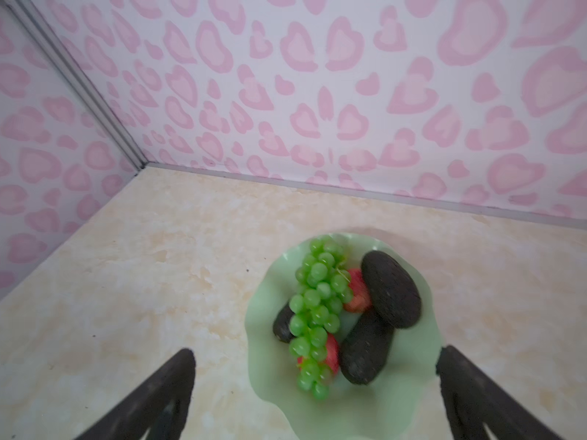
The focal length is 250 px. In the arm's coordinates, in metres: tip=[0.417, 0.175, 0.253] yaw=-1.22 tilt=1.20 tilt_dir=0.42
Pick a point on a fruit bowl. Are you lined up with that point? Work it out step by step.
Fruit bowl: pixel (372, 410)
Spot straight below the gripper: (348, 419)
Gap right in the picture ≈ 0.026 m
Gap up in the picture ≈ 0.007 m
Picture right, in the arm's axes = (cos(yaw), sin(yaw)) = (cos(-1.22), sin(-1.22)) = (0.344, -0.939)
Picture up, in the arm's axes = (-sin(yaw), cos(yaw)) = (0.939, 0.344)
Move = gap right × picture right + gap up × picture up = 0.026 × (0.344, -0.939) + 0.007 × (0.939, 0.344) = (0.016, -0.022) m
New position = tip + move = (0.417, 0.175) + (0.016, -0.022) = (0.433, 0.153) m
Length of the move = √(0.016² + (-0.022)²) = 0.027 m
Lined up (within 0.02 m)? 0.027 ≥ 0.02, so no
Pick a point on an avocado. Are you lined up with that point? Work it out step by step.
Avocado: pixel (394, 292)
Spot straight below the gripper: (348, 419)
Gap right in the picture ≈ 0.065 m
Gap up in the picture ≈ 0.102 m
Picture right, in the arm's axes = (cos(yaw), sin(yaw)) = (cos(-1.22), sin(-1.22)) = (0.344, -0.939)
Picture up, in the arm's axes = (-sin(yaw), cos(yaw)) = (0.939, 0.344)
Move = gap right × picture right + gap up × picture up = 0.065 × (0.344, -0.939) + 0.102 × (0.939, 0.344) = (0.118, -0.026) m
New position = tip + move = (0.417, 0.175) + (0.118, -0.026) = (0.535, 0.149) m
Length of the move = √(0.118² + (-0.026)²) = 0.121 m
Lined up (within 0.02 m)? 0.121 ≥ 0.02, so no
